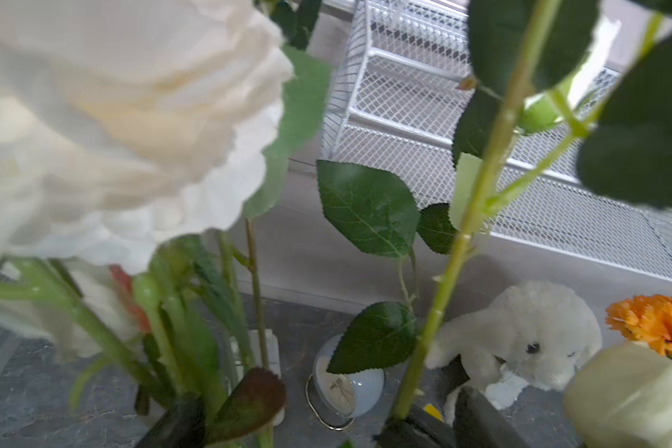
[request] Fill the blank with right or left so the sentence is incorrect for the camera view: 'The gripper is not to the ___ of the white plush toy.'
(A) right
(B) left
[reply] (B) left
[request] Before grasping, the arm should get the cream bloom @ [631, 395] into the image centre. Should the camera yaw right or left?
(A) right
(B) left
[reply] (A) right
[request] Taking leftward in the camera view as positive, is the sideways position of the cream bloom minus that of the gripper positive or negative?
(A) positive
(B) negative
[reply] (B) negative
